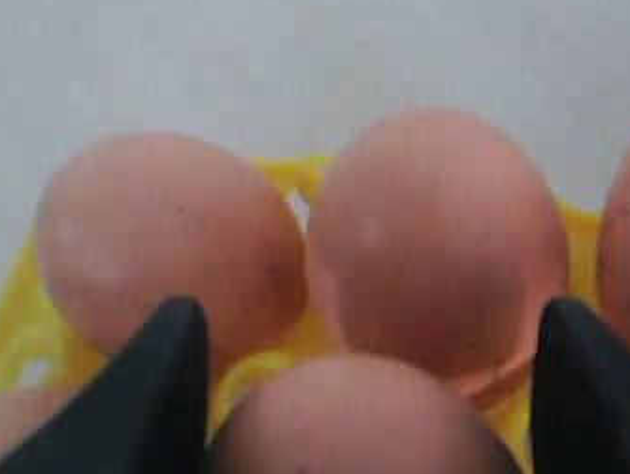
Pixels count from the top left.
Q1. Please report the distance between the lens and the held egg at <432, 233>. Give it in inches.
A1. 5.3 in

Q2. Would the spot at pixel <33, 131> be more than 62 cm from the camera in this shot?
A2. no

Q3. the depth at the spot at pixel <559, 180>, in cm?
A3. 21.1 cm

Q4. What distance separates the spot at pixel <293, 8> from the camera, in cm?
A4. 26.8 cm

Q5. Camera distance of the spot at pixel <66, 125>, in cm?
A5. 27.9 cm

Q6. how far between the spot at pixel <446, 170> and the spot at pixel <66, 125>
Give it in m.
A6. 0.172 m

